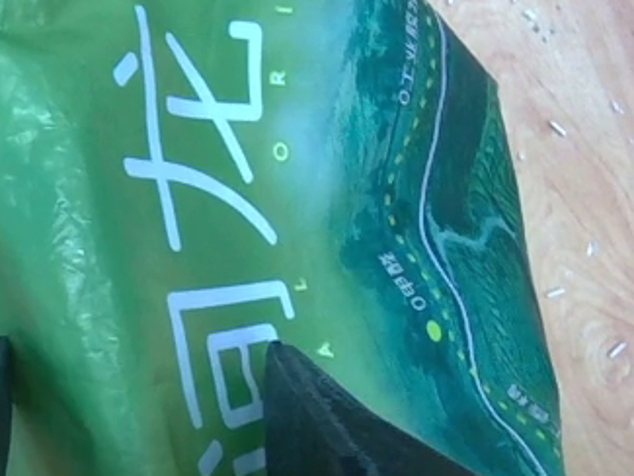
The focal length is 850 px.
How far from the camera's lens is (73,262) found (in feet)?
0.408

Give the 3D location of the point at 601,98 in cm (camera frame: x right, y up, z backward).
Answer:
(9.3, 4.7, -31.0)

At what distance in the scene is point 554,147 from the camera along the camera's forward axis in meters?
0.311

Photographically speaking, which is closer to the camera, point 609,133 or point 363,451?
point 363,451

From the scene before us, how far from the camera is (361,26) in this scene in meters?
0.186

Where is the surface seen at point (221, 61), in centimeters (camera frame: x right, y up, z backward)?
(-1.8, 3.3, -15.7)

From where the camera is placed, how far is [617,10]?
31.0cm

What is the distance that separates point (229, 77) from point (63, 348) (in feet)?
0.204

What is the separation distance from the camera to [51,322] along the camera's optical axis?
0.125 meters

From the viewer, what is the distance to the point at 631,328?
1.010 ft

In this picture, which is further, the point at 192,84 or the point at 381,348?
the point at 381,348

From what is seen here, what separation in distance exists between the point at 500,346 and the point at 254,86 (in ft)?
0.301

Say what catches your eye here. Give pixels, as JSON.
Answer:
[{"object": "green film", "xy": [221, 178]}]

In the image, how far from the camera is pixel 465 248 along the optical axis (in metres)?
0.219

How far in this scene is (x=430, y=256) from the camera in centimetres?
20.6

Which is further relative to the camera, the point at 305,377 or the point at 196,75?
the point at 196,75

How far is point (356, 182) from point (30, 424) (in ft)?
0.287

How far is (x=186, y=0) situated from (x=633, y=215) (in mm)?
204
